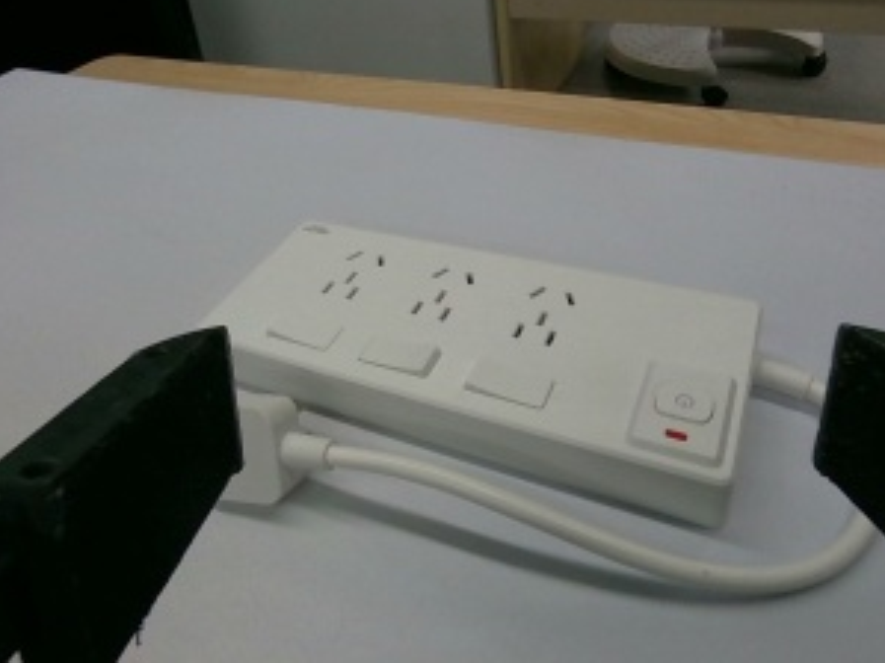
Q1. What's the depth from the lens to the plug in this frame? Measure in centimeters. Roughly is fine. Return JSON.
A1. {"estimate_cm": 21}

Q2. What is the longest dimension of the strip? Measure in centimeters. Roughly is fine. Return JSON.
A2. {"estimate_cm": 21}

